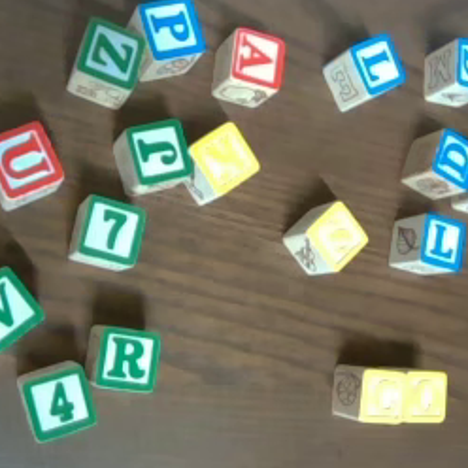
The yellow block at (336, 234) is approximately 0.031 m in width.
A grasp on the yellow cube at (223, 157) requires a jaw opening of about 0.038 m.
